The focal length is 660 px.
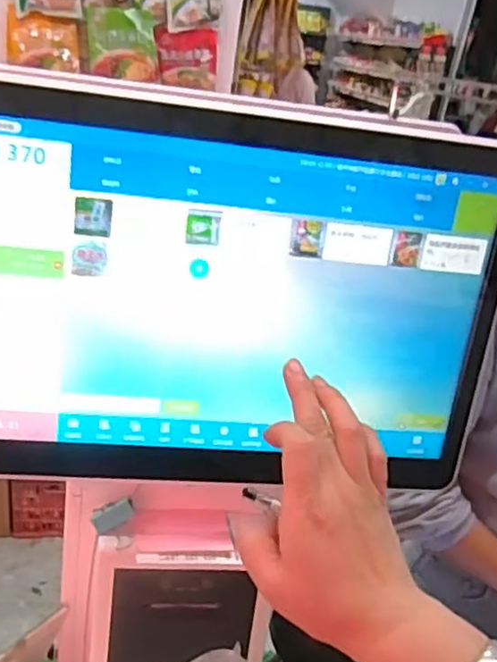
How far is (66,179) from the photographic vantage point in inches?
15.07

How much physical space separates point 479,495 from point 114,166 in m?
0.634

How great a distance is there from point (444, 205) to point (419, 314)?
0.071 m

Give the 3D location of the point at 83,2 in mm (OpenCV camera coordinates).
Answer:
(-524, -1018, 2142)

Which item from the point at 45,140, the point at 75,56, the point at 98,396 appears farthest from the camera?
the point at 75,56

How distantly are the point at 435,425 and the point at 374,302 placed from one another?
0.339 feet

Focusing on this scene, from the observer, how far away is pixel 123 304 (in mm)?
407

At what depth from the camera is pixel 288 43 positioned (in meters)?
2.435

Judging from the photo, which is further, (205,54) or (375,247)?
(205,54)

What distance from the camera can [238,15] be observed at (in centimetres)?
230.4

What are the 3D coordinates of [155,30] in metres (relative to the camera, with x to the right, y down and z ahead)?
(-0.308, -0.950, 2.205)

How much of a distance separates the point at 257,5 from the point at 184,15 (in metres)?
0.275

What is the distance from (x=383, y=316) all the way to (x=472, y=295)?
0.199ft

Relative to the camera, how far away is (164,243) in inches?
15.89

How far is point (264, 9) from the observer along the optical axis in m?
2.346

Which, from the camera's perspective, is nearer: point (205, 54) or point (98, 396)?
point (98, 396)

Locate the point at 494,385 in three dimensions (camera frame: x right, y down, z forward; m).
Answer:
(0.278, 0.066, 0.776)

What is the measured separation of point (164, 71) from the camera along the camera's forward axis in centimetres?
226.8

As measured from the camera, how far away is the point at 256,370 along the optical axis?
0.433 metres

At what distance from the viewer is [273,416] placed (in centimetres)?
43.5

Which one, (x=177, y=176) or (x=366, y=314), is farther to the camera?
(x=366, y=314)

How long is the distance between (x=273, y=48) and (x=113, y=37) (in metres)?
0.567

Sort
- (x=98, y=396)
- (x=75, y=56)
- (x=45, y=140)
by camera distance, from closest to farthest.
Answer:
1. (x=45, y=140)
2. (x=98, y=396)
3. (x=75, y=56)
